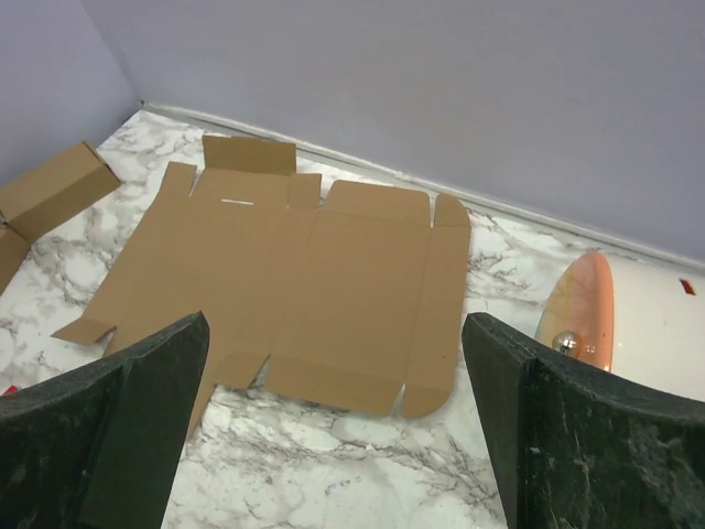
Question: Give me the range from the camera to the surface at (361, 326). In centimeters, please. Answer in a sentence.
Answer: I'd say 59.6 centimetres.

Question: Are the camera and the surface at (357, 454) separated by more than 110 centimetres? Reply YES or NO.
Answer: NO

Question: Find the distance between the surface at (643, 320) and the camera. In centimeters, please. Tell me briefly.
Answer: Close to 29.9 centimetres.

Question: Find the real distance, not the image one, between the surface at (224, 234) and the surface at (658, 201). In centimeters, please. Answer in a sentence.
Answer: I get 63.3 centimetres.

